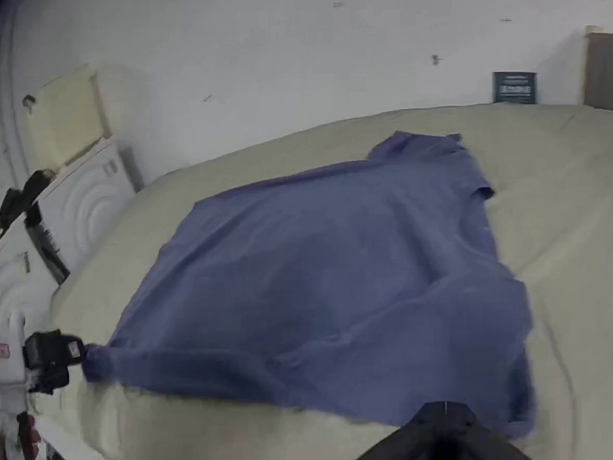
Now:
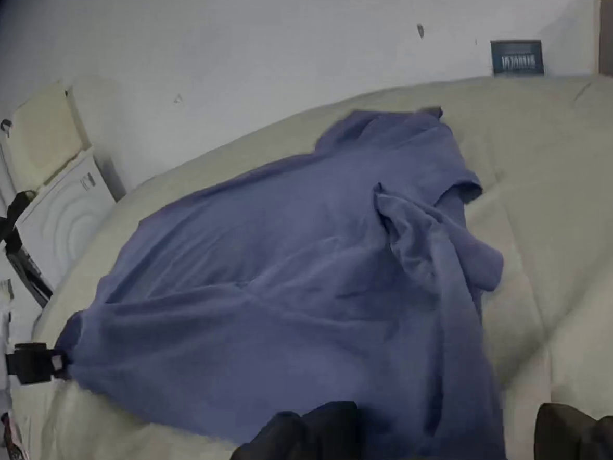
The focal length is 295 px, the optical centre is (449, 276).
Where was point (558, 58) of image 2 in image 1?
[549, 89]
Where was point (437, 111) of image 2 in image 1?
[457, 136]
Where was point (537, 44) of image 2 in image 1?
[533, 75]
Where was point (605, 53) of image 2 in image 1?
[589, 86]
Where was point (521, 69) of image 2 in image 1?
[517, 97]
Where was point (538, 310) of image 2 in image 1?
[529, 251]
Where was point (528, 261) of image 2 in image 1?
[523, 230]
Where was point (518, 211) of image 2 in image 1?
[517, 205]
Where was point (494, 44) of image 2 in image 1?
[496, 74]
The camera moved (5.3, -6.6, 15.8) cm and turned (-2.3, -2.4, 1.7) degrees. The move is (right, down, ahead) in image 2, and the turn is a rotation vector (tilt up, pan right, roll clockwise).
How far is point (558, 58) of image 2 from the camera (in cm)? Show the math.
In image 1: (549, 89)
Lens distortion: too large to triangulate
Depth by eye ≈ 80.3 cm
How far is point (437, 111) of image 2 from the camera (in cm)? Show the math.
In image 1: (457, 136)
Lens distortion: too large to triangulate
Depth by eye ≈ 39.8 cm
